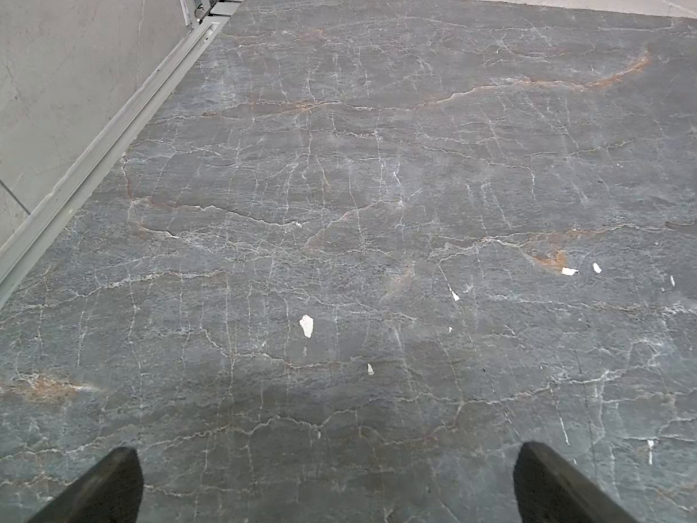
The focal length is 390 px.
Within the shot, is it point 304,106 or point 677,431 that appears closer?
point 677,431

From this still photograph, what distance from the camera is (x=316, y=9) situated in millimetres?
343

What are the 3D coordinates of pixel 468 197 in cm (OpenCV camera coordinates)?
(6.6, -3.3, 21.9)

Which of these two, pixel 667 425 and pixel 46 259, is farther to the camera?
pixel 46 259

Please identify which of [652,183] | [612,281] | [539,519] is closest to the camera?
[539,519]

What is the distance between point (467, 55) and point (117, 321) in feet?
0.95

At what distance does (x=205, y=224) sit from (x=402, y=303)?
11.3 centimetres

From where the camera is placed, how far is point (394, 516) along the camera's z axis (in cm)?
13.8

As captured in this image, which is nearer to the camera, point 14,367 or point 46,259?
point 14,367

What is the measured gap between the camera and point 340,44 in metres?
0.31

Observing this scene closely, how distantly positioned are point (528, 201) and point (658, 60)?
18.2cm

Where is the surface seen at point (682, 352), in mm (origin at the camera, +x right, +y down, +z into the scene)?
(140, 36, 171)

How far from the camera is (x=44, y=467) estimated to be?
0.14m

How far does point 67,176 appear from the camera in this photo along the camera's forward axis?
0.29m

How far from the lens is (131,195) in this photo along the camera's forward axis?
22.1 cm

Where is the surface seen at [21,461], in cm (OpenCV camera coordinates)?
(-12.8, 7.3, 14.6)

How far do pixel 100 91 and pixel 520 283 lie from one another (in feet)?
1.10

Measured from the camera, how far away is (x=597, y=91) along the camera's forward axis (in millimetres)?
272

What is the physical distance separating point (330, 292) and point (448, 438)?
76mm

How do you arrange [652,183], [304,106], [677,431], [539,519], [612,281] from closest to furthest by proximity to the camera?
[539,519]
[677,431]
[612,281]
[652,183]
[304,106]

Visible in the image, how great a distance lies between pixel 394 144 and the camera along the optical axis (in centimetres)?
24.3

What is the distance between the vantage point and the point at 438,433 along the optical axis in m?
0.15

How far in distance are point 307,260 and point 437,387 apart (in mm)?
82
